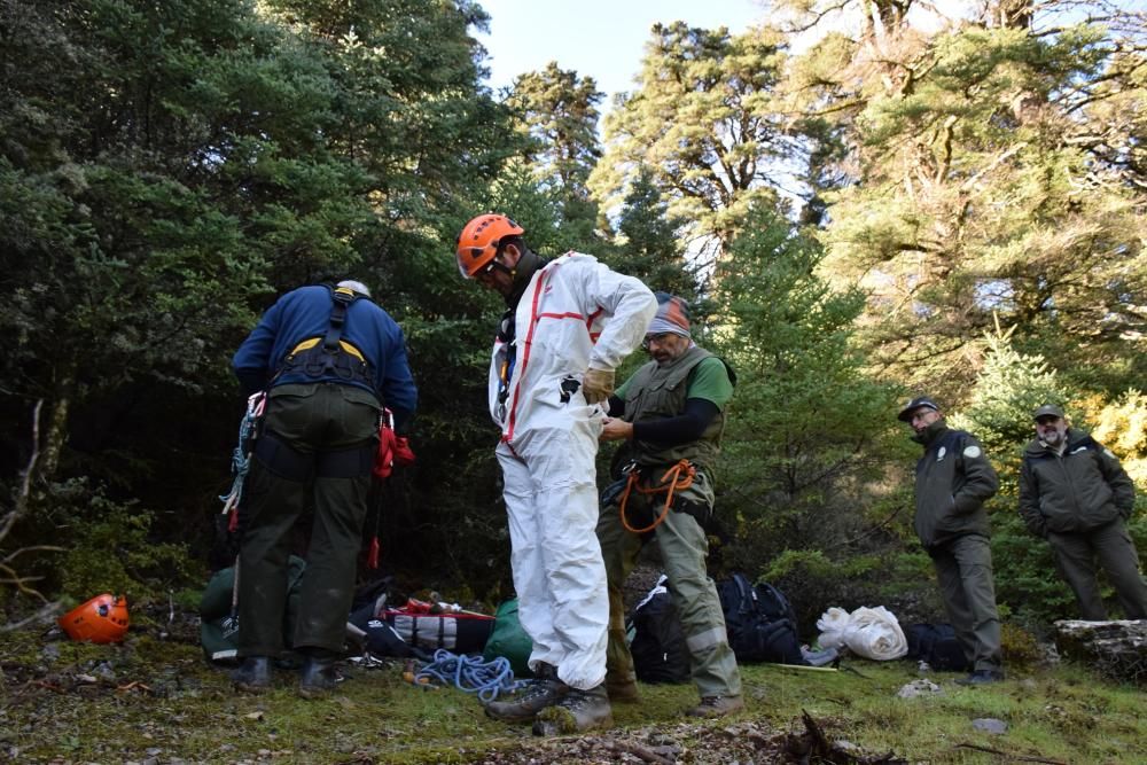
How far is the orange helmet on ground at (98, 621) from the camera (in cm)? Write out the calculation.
Endpoints: (58, 620), (129, 620)
Physical span ≈ 36.1 cm
Apparent span = 129 − 58 = 71 px
Focal length ≈ 810 px
Distance = focal length × physical span / apparent span = 810 × 36.1 / 71 = 411.8 cm
